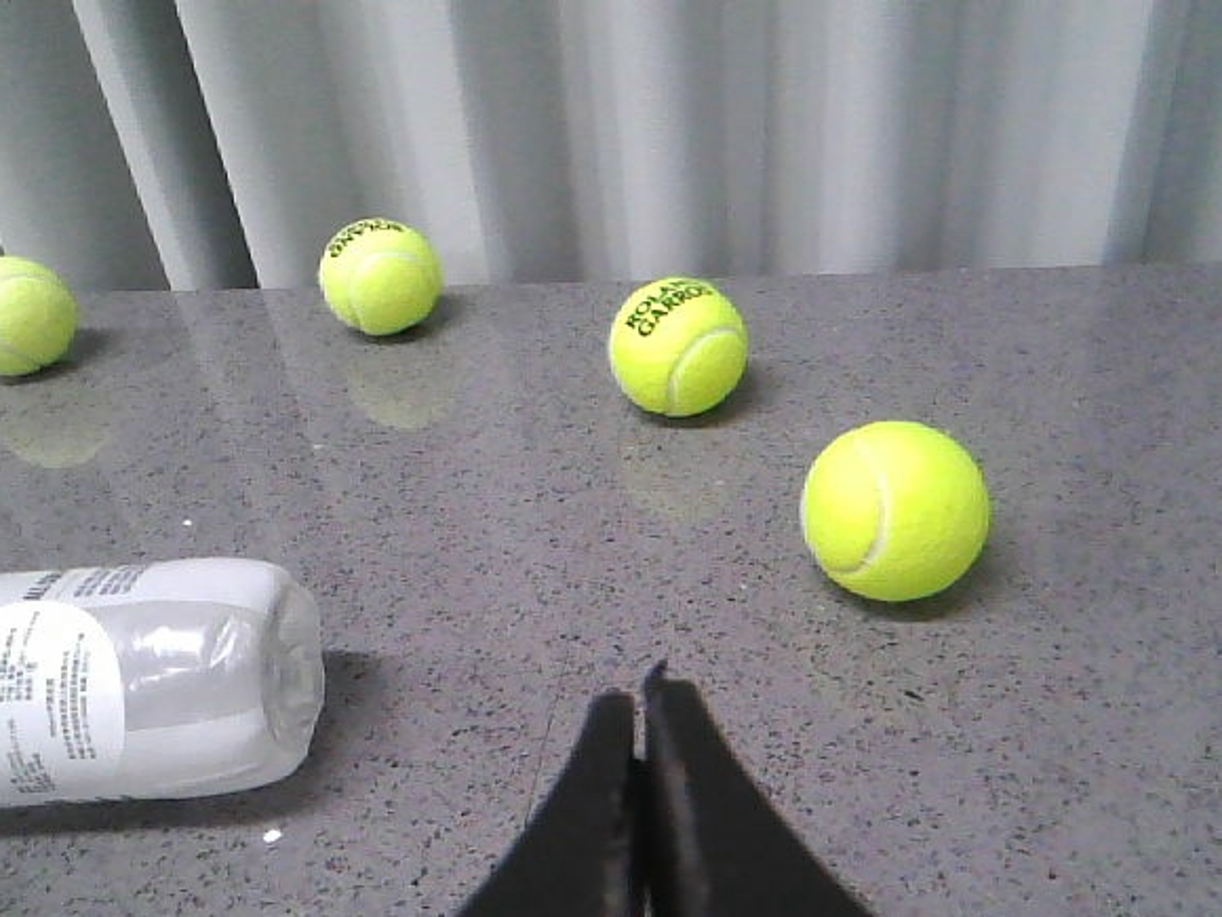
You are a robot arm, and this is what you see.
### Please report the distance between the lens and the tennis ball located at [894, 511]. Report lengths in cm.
35.7cm.

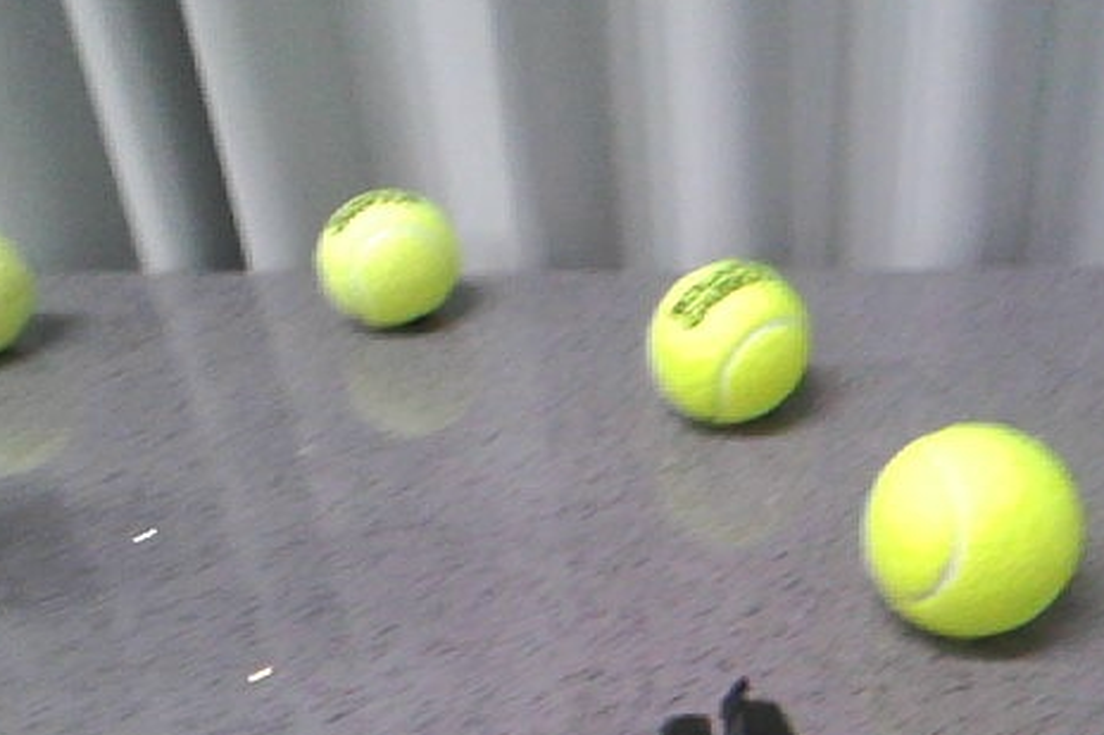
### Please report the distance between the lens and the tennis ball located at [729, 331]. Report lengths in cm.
47.0cm.

